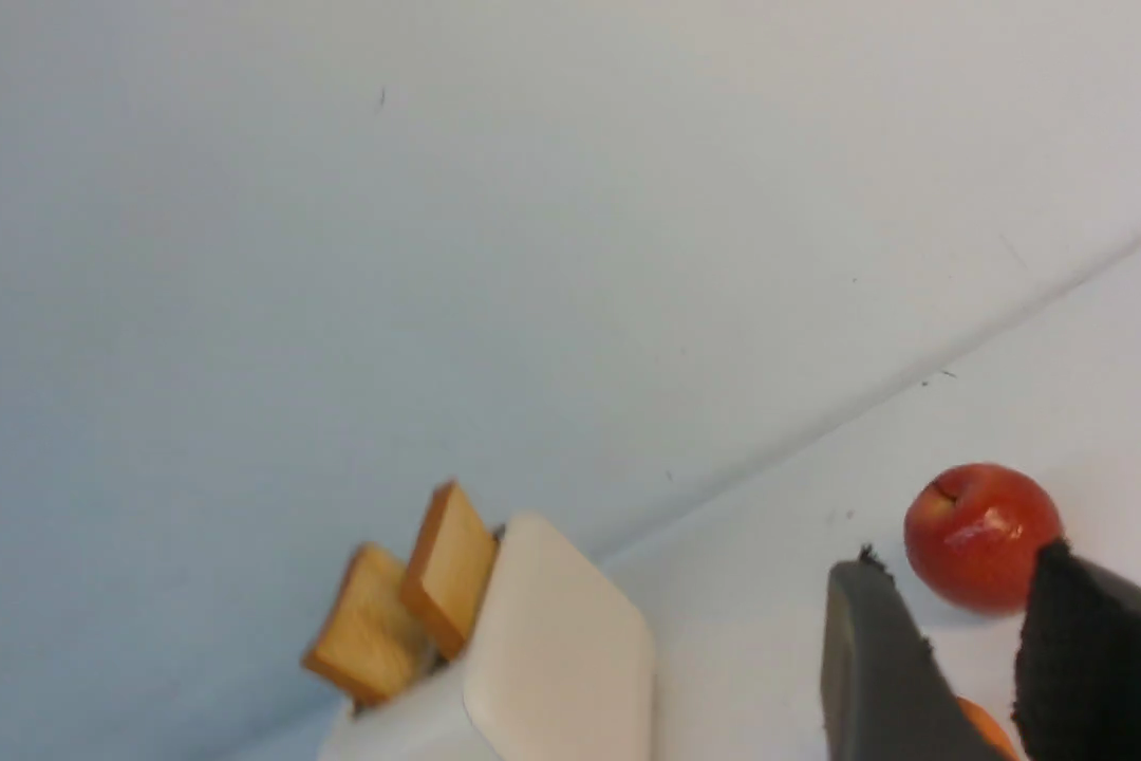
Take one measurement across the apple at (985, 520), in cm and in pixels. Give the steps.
Real size ≈ 7.6 cm
Edge pixels: (945, 600), (1012, 469)
Apparent size = √((1012 − 945)² + (600 − 469)²) = 147 px
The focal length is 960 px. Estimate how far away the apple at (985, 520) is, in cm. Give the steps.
Depth = focal length × real size / apparent size = 960 × 7.6 / 147 = 49.6 cm
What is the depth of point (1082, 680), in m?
0.094
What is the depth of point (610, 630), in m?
0.626
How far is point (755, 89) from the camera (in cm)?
63.8
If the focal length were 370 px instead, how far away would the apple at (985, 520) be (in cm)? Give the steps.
Depth = focal length × real size / apparent size = 370 × 7.6 / 147 = 19.1 cm
